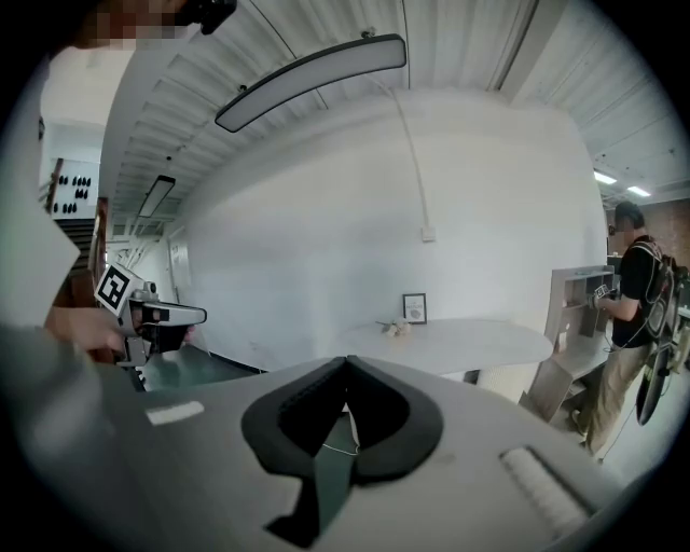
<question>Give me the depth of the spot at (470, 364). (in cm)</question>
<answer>approx. 53.4 centimetres</answer>
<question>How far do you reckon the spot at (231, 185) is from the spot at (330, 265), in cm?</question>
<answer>approx. 156.4 centimetres</answer>
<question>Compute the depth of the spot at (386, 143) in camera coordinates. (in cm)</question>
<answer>approx. 96.8 centimetres</answer>
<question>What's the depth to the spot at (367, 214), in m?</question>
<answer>approx. 1.080 metres</answer>
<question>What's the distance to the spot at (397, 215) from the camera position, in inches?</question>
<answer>approx. 40.1 inches</answer>
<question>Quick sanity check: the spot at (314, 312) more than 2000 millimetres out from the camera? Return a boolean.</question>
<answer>false</answer>
